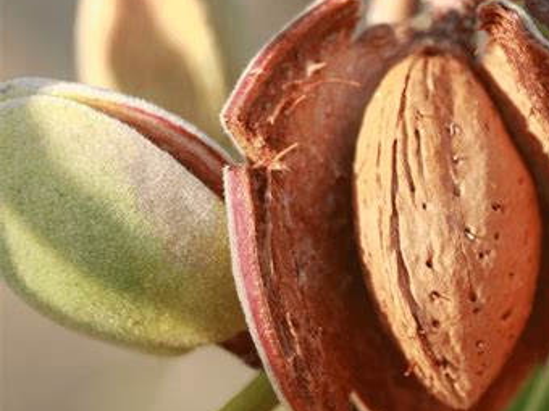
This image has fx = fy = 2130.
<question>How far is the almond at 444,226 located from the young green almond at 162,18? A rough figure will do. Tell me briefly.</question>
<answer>The distance is about 3 in.</answer>
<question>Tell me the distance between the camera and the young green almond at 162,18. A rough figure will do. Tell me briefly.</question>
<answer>10 in, roughly.</answer>
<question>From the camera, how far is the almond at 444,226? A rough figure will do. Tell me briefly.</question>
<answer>About 7 in from the camera.</answer>
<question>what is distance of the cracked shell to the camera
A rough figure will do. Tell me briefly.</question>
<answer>About 8 in.</answer>
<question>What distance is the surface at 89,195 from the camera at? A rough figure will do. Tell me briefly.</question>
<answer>It's 7 in away.</answer>
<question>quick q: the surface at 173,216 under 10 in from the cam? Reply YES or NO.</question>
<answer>YES</answer>
